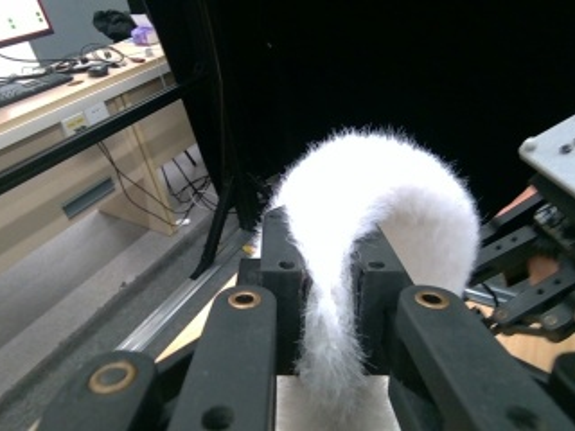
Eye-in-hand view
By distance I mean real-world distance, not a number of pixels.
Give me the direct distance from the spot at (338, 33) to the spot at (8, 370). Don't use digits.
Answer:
one thousand five hundred twenty-seven millimetres
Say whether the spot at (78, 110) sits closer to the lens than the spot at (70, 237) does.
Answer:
yes
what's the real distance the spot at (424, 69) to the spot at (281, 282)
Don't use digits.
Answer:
one thousand one hundred ninety-six millimetres
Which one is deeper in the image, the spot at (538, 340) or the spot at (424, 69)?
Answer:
the spot at (424, 69)
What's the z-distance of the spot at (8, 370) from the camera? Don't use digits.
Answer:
one thousand two hundred sixty-two millimetres
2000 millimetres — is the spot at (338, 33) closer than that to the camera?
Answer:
yes
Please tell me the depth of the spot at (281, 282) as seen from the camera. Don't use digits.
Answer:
eighty-two millimetres
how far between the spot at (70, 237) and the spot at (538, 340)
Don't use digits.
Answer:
one thousand eight hundred ninety-nine millimetres
